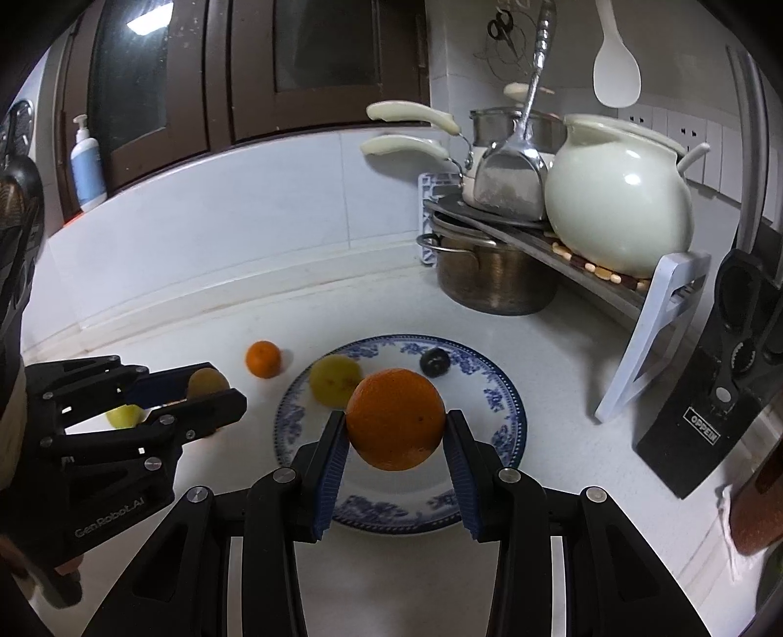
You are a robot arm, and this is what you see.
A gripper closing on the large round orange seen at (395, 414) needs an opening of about 3 cm.
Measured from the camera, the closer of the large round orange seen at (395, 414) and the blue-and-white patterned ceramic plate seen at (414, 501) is the large round orange.
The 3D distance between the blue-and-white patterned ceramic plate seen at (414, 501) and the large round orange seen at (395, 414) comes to 13 cm.
